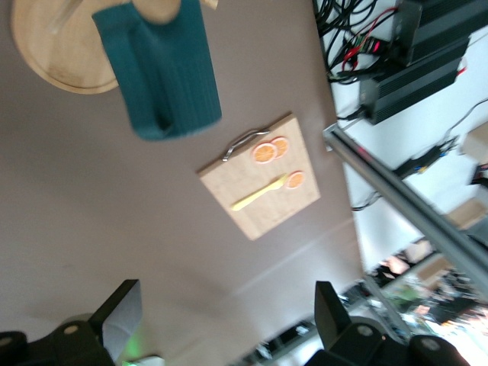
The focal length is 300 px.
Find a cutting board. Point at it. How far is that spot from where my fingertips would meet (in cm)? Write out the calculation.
Where the fingertips would meet: pixel (227, 298), depth ≈ 16.4 cm
Cutting board: pixel (231, 179), depth ≈ 65.7 cm
Forward = object depth - fingertip depth = 65.7 - 16.4 = 49.3 cm
Right of the fingertips ≈ -2.3 cm
Down from the fingertips ≈ -7.7 cm
Distance = √(forward² + right² + down²) = √(49.3² + (-2.3)² + (-7.7)²) = 50.0 cm
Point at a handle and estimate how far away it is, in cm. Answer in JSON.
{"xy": [264, 131], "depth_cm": 61.6}
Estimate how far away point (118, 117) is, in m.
0.473
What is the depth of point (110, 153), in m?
0.509
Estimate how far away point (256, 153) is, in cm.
63.2
